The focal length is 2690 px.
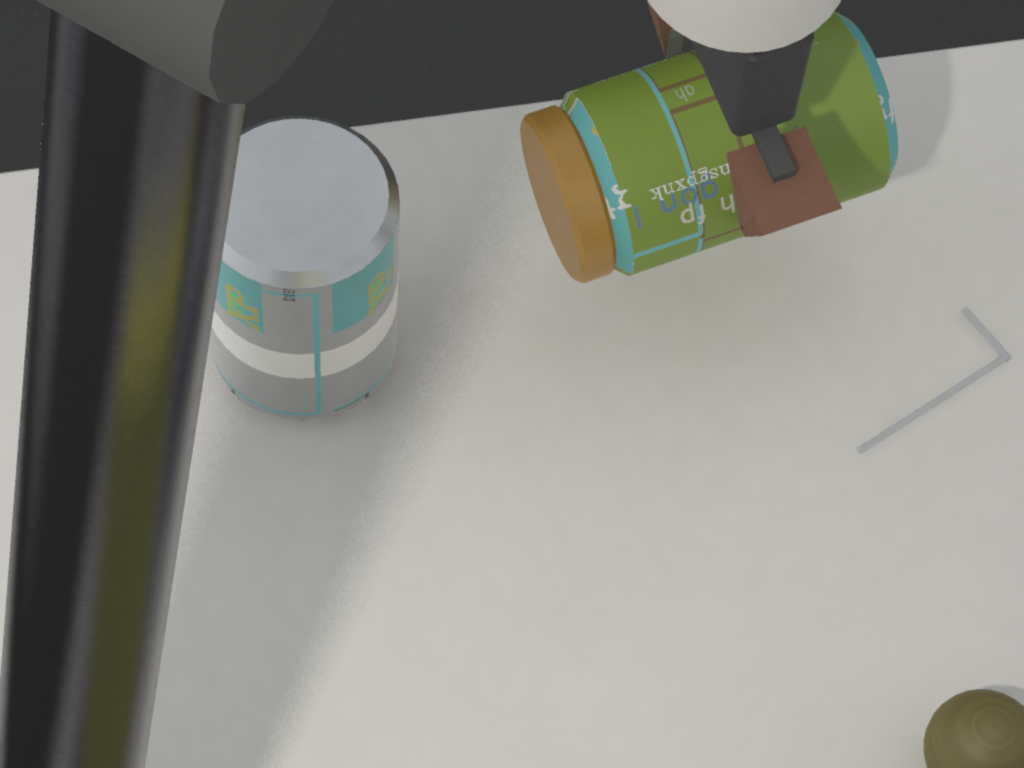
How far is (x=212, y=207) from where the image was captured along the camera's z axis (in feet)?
1.780

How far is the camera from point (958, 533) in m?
1.047

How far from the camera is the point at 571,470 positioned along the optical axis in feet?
3.452

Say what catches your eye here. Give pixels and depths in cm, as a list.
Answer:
- hex key [947,393]: 107.4 cm
- can [307,270]: 96.2 cm

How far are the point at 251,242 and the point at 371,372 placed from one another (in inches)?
3.86

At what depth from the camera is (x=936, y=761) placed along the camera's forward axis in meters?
0.972

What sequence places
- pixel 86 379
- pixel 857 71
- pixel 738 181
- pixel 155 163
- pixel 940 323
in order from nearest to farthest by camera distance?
pixel 155 163
pixel 86 379
pixel 738 181
pixel 857 71
pixel 940 323

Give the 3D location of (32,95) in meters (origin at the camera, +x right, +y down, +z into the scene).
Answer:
(-0.333, -0.200, 1.868)

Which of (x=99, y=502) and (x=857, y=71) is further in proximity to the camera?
(x=857, y=71)

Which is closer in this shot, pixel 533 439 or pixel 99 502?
pixel 99 502

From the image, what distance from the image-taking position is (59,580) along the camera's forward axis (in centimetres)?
62.4

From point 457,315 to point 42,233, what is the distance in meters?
0.536

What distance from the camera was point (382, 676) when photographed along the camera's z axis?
100.7 centimetres

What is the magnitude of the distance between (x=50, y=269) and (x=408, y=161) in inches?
22.46

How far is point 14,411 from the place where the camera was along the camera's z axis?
41.44 inches

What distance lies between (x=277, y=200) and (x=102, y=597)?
36.7 cm

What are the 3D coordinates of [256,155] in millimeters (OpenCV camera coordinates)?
(-93, -84, 984)

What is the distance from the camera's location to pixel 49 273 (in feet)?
1.821
